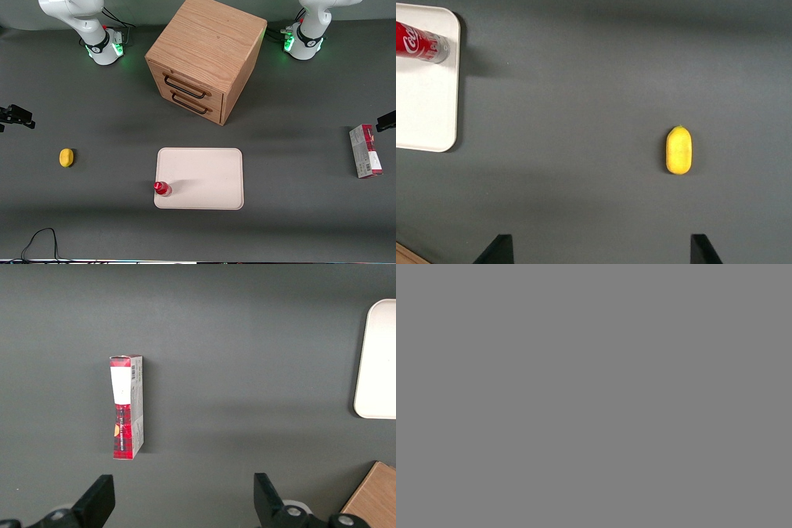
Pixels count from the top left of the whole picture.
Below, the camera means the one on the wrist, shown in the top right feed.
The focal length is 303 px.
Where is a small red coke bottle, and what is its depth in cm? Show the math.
Pixel: (405, 40)
Opposite edges: (402, 56), (408, 25)
Size in the image = sqrt((408 - 402)^2 + (56 - 25)^2) = 32 px
Actual size ≈ 5.0 cm
Distance = focal length * actual size / size in the image = 303 * 5.0 / 32 = 47.3 cm
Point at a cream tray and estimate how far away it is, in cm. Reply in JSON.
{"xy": [410, 105], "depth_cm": 57.3}
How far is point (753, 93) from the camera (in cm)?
55.6
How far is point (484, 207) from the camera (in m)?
0.597
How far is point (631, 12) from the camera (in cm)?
54.2
